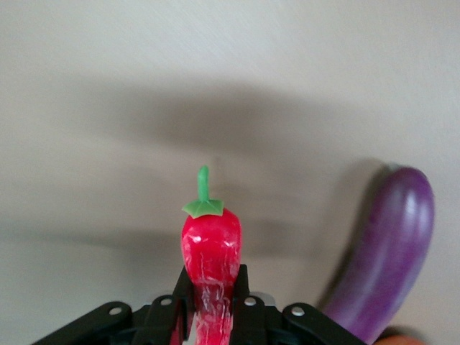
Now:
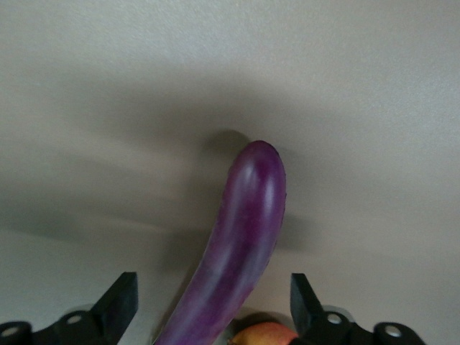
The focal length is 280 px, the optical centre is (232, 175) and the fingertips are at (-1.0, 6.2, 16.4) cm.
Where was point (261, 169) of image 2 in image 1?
[417, 194]
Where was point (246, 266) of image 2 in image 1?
[402, 285]
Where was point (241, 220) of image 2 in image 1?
[399, 242]
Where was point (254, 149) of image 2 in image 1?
[405, 176]
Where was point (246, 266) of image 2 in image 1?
[402, 285]
